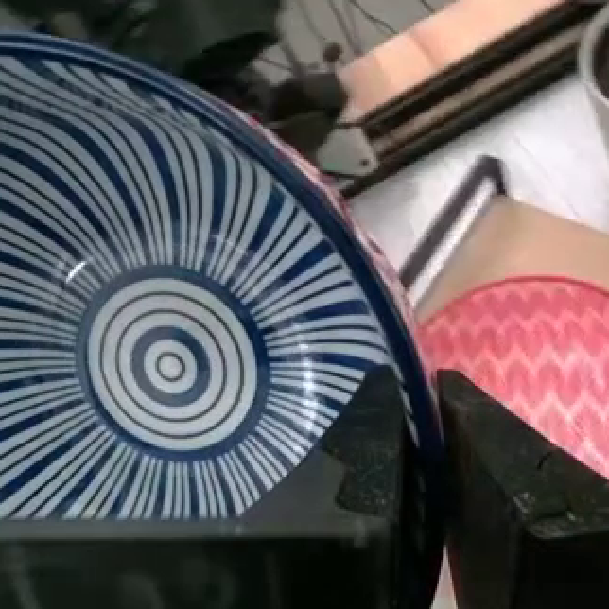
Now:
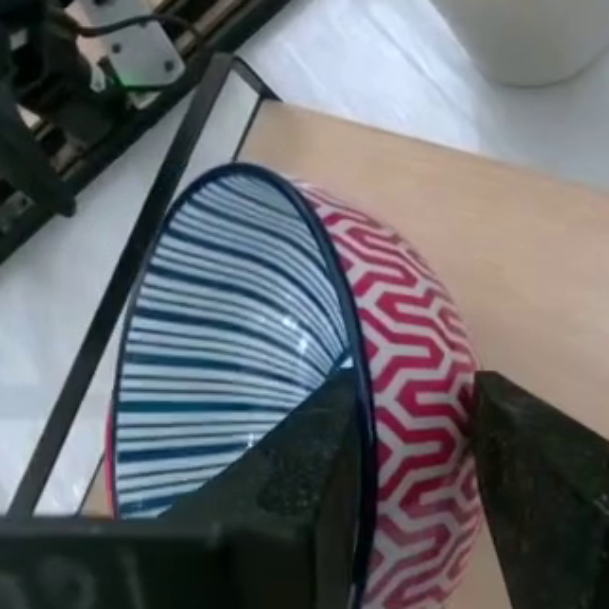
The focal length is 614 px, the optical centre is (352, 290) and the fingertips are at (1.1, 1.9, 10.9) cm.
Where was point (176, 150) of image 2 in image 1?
[444, 217]
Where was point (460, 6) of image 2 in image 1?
out of view
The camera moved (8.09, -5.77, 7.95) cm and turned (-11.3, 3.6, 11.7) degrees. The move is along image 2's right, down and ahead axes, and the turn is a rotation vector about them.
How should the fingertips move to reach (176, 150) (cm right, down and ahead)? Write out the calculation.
In image 1: (444, 217)
Lens distortion: small
Without the rotation = (444, 217) rotated by (11.3, -3.6, -11.7) degrees = (378, 77)
Shift in x = 378 - 176 = 202 px
Pixels from centre = 378 - 352 = 26 px
Depth = (focal length * move right - pixels from centre * move ahead) / shift = (614 * 8.09 - 26 * 7.95) / 202 = (4967.26 - 206.7) / 202 = 4760.56 / 202 = 23.6 cm
Right of the camera = (x - centre x) * depth / focal length = (176 - 352) * 23.6 / 614 = -6.8 cm
Down from the camera = (y - centre y) * depth / focal length = (150 - 290) * 23.6 / 614 = -5.4 cm
Offset = (right, down, depth) - fingertips = (-6.8, -5.4, 23.6) - (1.1, 1.9, 10.9) = (-7.9, -7.3, 12.7) cm
If I closed now, would that point be between the fingertips? no
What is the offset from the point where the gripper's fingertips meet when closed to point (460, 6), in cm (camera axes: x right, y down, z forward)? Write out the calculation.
In image 1: out of view, so can't triangulate
Estimated depth ≈ 31.0 cm
Right of the camera = (x - centre x) * depth / focal length = (460 - 352) * 31.0 / 614 = 5.5 cm
Down from the camera = (y - centre y) * depth / focal length = (6 - 290) * 31.0 / 614 = -14.3 cm
Offset = (right, down, depth) - fingertips = (5.5, -14.3, 31.0) - (1.1, 1.9, 10.9) = (4.4, -16.2, 20.1) cm
If I closed now, would that point be between the fingertips? no
